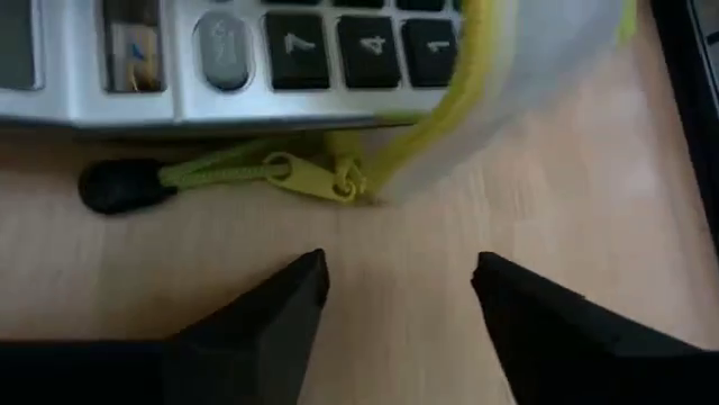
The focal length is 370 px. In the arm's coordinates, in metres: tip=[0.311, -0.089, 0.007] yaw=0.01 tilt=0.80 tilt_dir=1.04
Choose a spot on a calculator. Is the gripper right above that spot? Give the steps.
Calculator: at (118, 63)
Where the gripper would land: (371, 271)
Gap right in the image ≈ -0.076 m
Gap up in the image ≈ 0.033 m
Image right, in the arm's axes = (cos(yaw), sin(yaw)) = (cos(0.01), sin(0.01)) = (1.000, 0.010)
Image up, in the arm's axes = (-sin(yaw), cos(yaw)) = (-0.010, 1.000)
Move = gap right × image right + gap up × image up = -0.076 × (1.000, 0.010) + 0.033 × (-0.010, 1.000) = (-0.076, 0.032) m
Goal = tip + move = (0.311, -0.089) + (-0.076, 0.032) = (0.235, -0.057) m
Distance to move = √((-0.076)² + 0.032²) = 0.082 m
Lined up (within 0.02 m)? 0.082 ≥ 0.02, so no
